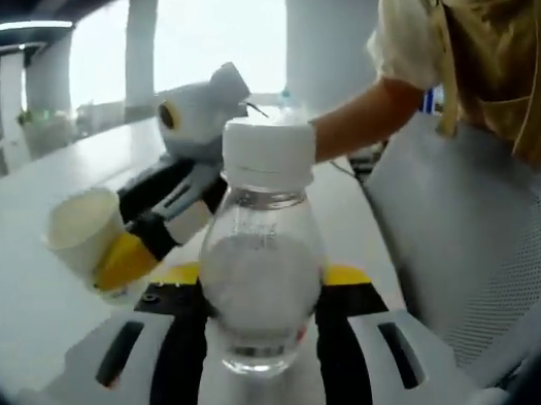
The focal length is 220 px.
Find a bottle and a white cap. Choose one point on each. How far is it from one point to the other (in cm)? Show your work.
Bottle: pixel (262, 259), depth ≈ 7.3 cm
White cap: pixel (268, 154), depth ≈ 7.0 cm
Difference in the image plane ≈ 3.6 cm
Depth difference = 7.3 - 7.0 = 0.3 cm
Distance = √(difference in the image plane² + depth difference²) = √(3.6² + 0.3²) = 3.6 cm
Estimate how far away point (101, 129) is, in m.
2.09
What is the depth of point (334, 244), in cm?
26.4
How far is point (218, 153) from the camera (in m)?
0.18
